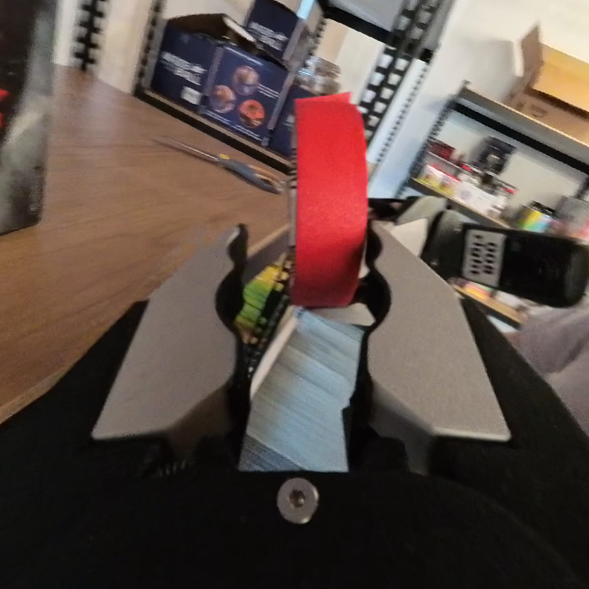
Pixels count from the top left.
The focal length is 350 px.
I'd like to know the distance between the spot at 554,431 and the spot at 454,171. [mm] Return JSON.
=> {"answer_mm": 2603}
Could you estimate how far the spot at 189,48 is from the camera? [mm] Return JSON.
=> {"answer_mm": 800}
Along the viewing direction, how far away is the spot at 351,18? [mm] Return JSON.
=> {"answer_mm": 1589}
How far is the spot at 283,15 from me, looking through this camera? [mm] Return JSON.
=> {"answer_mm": 933}
